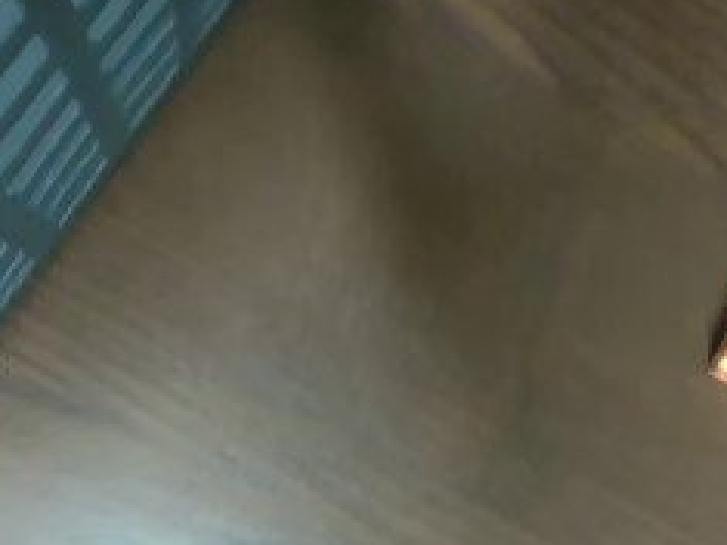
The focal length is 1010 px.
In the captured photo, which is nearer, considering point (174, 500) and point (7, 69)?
point (7, 69)

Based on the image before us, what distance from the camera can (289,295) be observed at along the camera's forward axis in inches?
14.60

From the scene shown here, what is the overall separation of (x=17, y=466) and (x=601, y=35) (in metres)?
0.26

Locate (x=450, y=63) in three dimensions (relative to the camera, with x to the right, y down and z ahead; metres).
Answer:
(0.034, -0.079, 0.386)

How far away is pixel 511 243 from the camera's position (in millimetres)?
378

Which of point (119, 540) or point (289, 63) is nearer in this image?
point (119, 540)

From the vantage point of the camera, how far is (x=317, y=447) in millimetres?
364

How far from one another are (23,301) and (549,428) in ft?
0.61

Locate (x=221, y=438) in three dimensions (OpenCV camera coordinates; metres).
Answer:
(-0.047, 0.058, 0.363)

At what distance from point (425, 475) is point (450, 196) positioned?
103 millimetres

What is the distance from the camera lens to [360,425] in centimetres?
36.6

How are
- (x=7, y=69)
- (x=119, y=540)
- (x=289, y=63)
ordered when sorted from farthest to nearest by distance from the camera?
(x=289, y=63) > (x=119, y=540) > (x=7, y=69)

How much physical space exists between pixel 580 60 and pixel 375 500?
0.18 metres

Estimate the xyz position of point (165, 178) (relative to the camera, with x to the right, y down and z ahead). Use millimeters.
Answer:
(-66, -33, 375)

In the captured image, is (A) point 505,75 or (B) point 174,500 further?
(A) point 505,75

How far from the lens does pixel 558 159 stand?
0.38m

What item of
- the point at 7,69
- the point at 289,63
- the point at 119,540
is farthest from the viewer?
the point at 289,63

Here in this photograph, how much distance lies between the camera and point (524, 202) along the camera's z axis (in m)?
0.38

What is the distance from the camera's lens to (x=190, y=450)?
1.188ft

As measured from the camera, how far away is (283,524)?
360 mm

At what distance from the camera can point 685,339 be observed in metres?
0.38

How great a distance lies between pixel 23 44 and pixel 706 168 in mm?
261

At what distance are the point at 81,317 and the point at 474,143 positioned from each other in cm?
15.1
